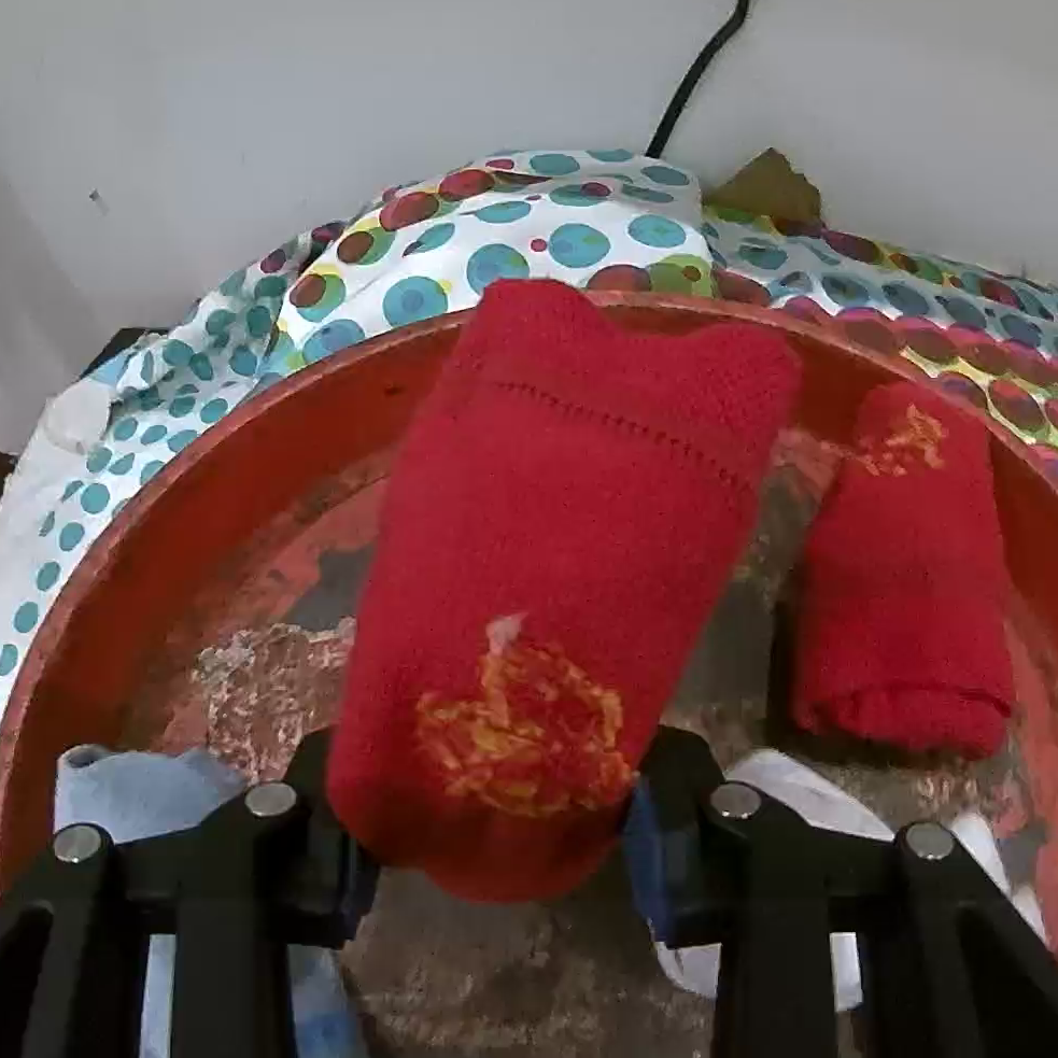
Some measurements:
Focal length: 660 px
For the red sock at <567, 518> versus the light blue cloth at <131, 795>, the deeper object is the light blue cloth.
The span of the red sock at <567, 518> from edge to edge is 4.6 centimetres.
